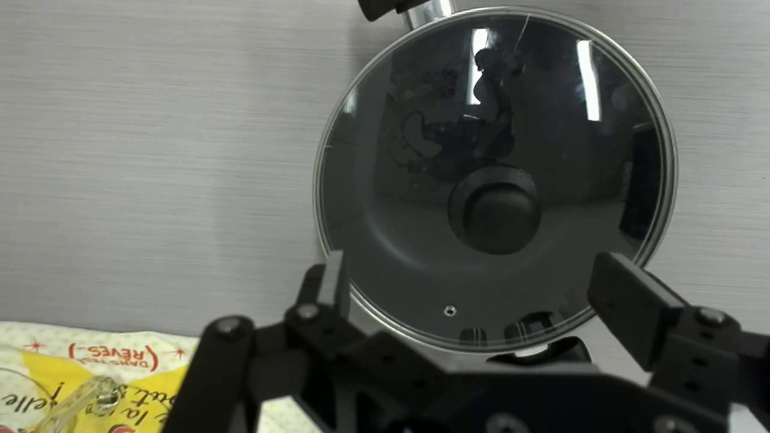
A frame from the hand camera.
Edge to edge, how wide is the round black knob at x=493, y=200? 5.5 cm
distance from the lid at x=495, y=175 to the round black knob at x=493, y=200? 1.9 cm
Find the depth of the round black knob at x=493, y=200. 26.9 cm
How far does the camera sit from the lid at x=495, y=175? 27.9 cm
